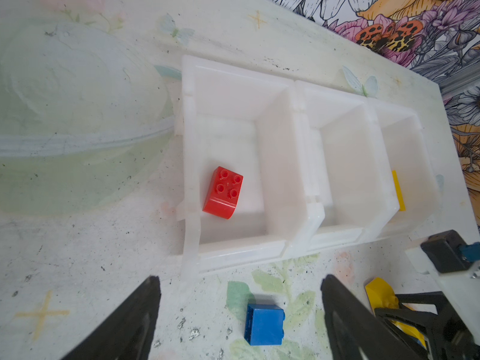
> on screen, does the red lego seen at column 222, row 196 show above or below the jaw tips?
Above.
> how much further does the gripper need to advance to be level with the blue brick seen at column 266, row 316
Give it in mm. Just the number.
64
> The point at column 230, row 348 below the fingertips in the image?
Yes.
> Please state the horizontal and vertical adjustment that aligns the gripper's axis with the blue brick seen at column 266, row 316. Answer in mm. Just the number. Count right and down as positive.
[+24, +133]
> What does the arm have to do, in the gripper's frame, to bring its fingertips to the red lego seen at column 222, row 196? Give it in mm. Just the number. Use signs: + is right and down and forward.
[-22, +30, +121]
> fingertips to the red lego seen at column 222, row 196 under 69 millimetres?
No.
